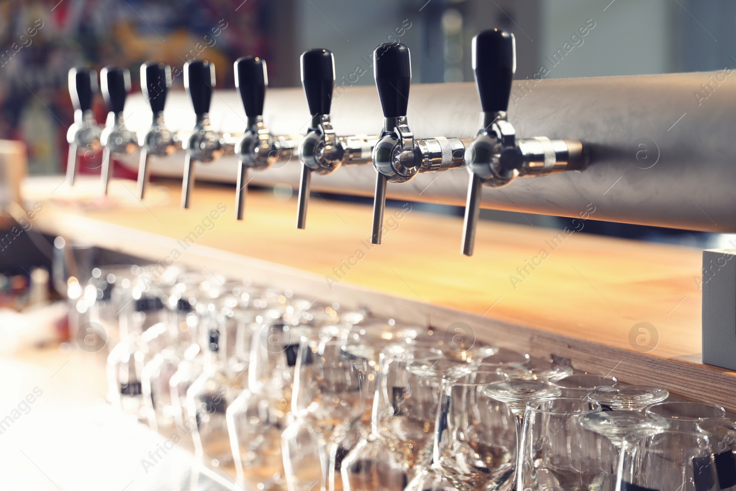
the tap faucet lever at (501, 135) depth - 43.3 inches.
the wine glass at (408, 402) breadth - 2.9 inches.
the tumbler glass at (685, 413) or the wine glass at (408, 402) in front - The tumbler glass.
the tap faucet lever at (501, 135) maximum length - 8.5 inches.
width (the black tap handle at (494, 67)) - 1.6 inches.
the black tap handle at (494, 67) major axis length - 3.1 inches.
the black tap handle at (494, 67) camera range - 43.3 inches.
